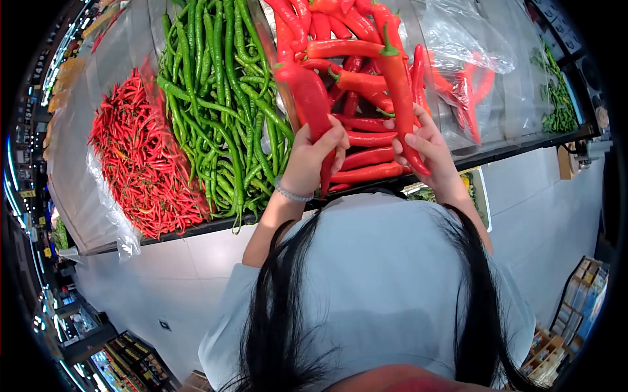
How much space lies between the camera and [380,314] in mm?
143

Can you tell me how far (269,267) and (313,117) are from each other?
175 mm

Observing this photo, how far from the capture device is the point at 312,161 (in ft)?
0.768

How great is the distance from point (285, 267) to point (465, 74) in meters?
0.480

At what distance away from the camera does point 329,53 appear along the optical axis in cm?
28.9

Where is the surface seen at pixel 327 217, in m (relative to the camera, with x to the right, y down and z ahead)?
(0.017, 0.025, 0.247)

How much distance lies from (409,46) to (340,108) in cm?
21.9

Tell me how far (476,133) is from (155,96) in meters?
0.784

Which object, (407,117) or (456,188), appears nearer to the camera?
(407,117)

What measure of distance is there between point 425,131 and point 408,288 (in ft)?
0.715

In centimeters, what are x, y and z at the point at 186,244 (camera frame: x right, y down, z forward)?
(-125.5, 46.6, 166.5)

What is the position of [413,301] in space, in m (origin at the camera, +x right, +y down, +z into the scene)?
(0.088, 0.091, 0.143)

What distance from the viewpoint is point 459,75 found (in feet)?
0.903

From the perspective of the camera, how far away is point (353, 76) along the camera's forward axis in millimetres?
296

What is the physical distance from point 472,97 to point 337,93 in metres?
0.305

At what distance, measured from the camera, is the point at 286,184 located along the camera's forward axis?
0.882 ft

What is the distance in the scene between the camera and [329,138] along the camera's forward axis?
0.735 ft

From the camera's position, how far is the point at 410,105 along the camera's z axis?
216 mm

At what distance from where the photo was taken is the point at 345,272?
0.184 meters
